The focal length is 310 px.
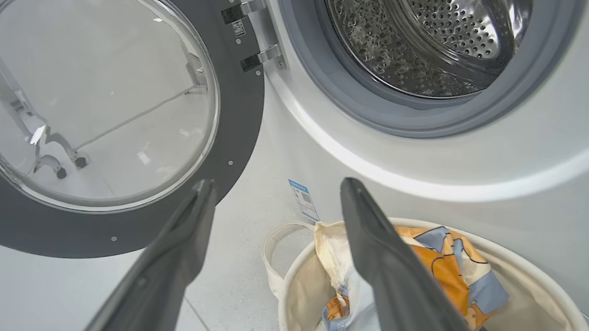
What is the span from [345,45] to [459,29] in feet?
0.941

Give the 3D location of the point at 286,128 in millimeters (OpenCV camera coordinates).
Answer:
(-15, -73, 599)

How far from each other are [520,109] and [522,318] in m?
0.244

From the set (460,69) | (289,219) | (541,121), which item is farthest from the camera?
(289,219)

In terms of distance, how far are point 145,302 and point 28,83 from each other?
41.5 cm

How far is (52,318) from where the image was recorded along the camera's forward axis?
0.788m

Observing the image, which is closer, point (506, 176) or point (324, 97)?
point (506, 176)

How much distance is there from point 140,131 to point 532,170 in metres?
0.470

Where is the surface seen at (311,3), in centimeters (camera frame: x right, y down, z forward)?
(2.6, -24.2, 44.8)

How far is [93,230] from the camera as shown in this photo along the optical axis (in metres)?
0.431

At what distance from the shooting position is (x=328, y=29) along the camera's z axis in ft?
1.567

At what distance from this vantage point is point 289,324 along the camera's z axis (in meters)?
0.371

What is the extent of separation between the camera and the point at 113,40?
1.208ft

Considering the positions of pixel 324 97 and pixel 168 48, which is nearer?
pixel 168 48

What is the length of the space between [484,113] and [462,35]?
1.281ft

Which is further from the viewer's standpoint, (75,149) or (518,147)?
(75,149)

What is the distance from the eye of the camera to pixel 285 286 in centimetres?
40.5

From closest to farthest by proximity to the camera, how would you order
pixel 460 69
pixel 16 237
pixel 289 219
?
pixel 16 237, pixel 460 69, pixel 289 219

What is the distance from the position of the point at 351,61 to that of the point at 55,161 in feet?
1.452

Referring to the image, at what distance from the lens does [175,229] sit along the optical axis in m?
0.082

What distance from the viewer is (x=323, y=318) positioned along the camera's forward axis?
43.7 cm

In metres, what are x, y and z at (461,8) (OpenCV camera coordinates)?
(0.323, -0.303, 0.585)

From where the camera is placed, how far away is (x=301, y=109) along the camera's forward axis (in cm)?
54.8
